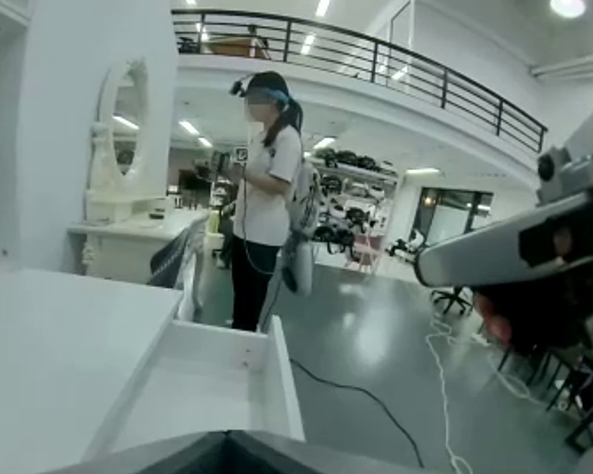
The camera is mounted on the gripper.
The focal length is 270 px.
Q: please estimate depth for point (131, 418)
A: The depth is 27.1 centimetres.
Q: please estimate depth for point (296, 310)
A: The depth is 257.5 centimetres.
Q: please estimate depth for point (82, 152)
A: The depth is 88.2 centimetres.
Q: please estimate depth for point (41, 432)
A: The depth is 10.9 centimetres.
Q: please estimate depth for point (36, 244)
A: The depth is 62.5 centimetres.
